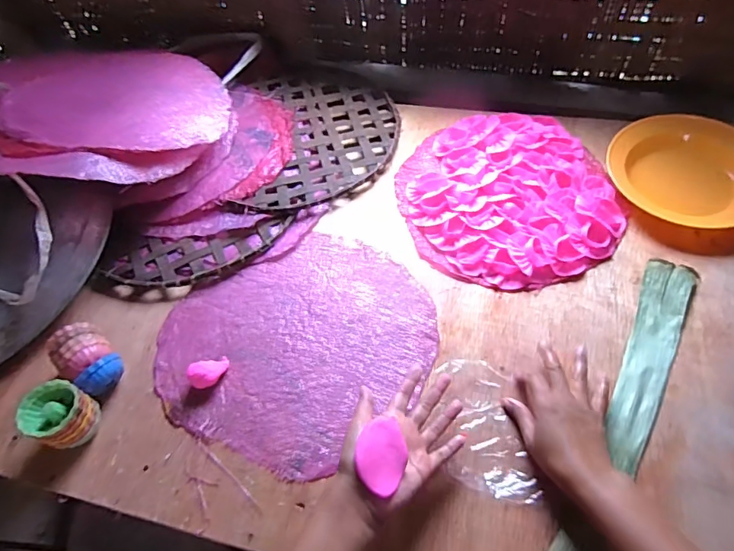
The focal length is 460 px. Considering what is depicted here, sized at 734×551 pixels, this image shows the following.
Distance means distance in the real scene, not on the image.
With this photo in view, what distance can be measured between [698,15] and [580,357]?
2.103 feet

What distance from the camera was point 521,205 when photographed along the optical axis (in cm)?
68.3

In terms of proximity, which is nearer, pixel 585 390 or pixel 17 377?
pixel 585 390

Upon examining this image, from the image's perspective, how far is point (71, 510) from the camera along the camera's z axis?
4.576 ft

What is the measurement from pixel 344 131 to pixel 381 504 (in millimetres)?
613

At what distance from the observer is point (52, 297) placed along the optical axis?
614mm

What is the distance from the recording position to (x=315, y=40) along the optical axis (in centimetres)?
100.3

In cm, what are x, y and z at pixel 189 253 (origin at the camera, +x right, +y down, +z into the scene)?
(-26.7, -3.4, 69.3)

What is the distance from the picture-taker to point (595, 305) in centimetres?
61.7

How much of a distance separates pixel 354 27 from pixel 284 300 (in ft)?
2.11

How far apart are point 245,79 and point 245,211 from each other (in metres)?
0.36

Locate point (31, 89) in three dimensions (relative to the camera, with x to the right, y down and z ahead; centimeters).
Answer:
(-56.2, -31.2, 77.0)

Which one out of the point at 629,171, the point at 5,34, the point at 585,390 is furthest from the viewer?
the point at 5,34

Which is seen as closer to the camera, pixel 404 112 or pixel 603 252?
pixel 603 252

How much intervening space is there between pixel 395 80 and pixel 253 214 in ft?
1.66

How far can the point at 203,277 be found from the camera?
66.3 centimetres

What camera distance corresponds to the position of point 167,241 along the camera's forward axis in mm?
711

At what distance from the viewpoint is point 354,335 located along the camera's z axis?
60.6cm

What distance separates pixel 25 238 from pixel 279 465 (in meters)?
0.45

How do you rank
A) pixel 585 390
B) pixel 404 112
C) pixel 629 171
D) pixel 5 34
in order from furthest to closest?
pixel 5 34, pixel 404 112, pixel 629 171, pixel 585 390

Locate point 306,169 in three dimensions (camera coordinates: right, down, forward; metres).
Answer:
(-0.101, -0.176, 0.764)

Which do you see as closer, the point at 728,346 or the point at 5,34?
the point at 728,346

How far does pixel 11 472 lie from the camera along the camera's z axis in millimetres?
548
